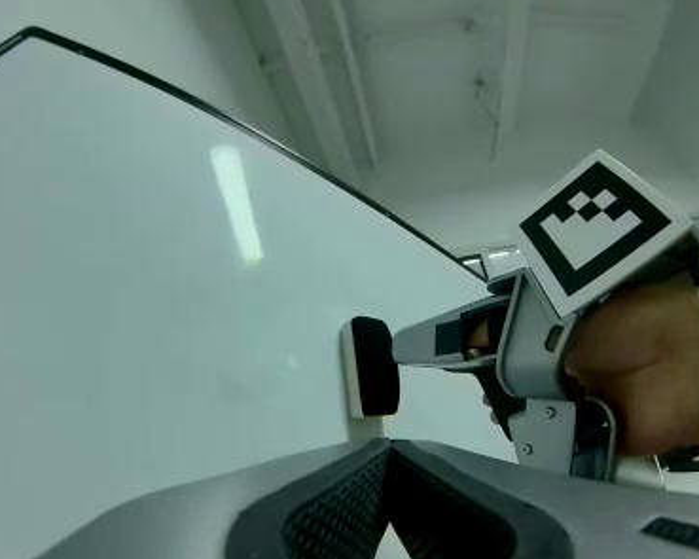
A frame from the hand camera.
From this vantage point, how far off is the spot at <192, 108>? Reply in plain English.
Depth: 12.7 in.
From this vantage point, how far off is the spot at <194, 169>? Reply in plain English.
Depth: 11.5 in.
From this vantage point, how far off is the spot at <152, 387>? Reply in plain English.
Depth: 7.2 in.
From this vantage point, how far off is the spot at <190, 381>? Reply in plain English.
Depth: 8.0 in.
